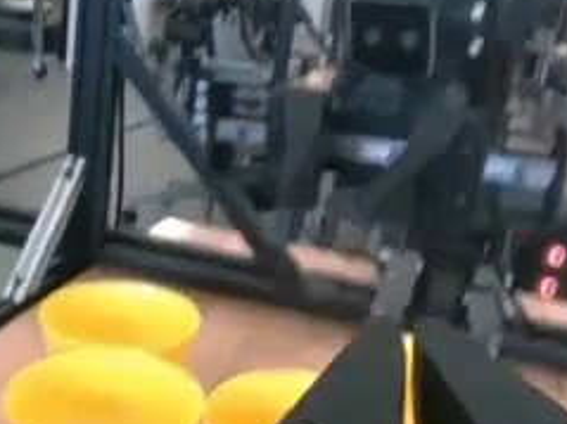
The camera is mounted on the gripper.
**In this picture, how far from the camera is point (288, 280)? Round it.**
Depth: 80 cm.

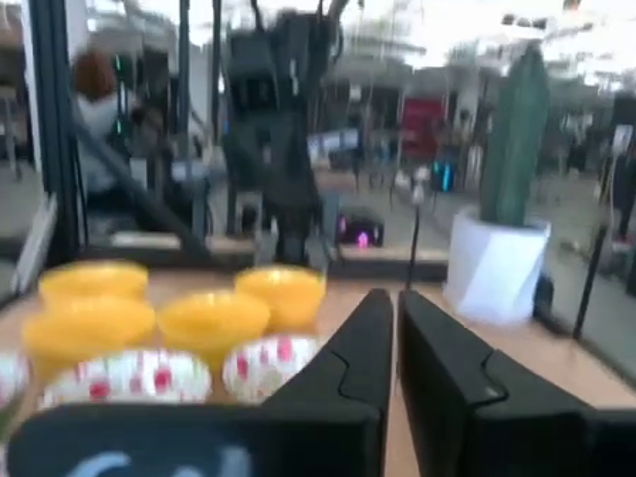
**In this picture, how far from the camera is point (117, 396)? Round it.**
Depth: 44 cm.

